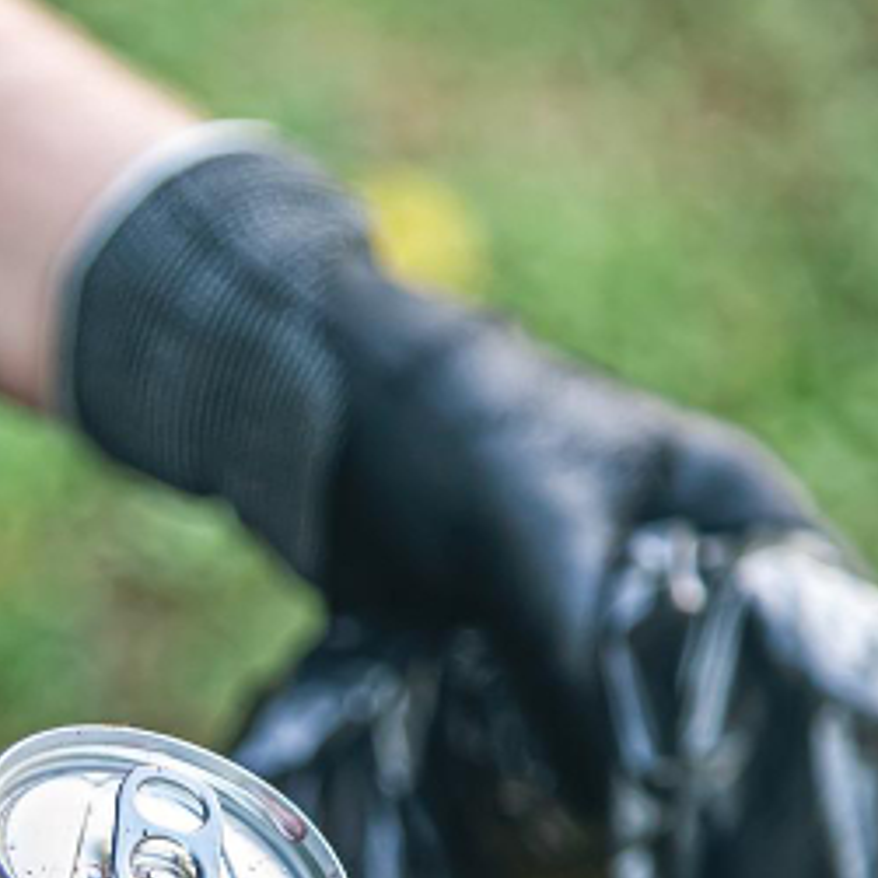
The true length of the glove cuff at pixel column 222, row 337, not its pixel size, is 81 mm.
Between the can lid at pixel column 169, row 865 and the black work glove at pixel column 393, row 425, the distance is 230 mm.
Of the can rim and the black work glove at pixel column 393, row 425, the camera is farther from the black work glove.
